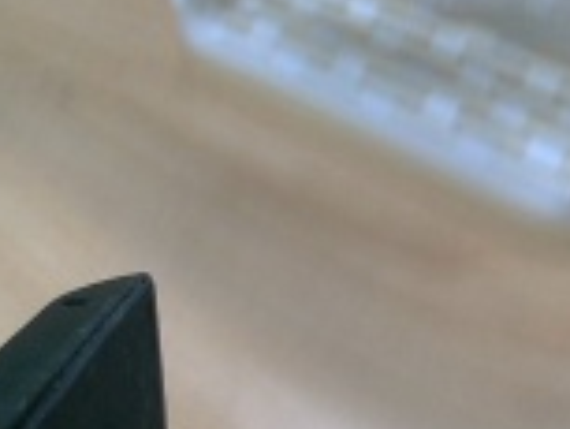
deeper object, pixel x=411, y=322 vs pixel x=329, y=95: Pixel x=329, y=95
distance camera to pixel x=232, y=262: 0.204 metres
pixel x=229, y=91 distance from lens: 0.253 metres
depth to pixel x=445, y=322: 0.184 metres
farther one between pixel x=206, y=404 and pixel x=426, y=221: Pixel x=426, y=221
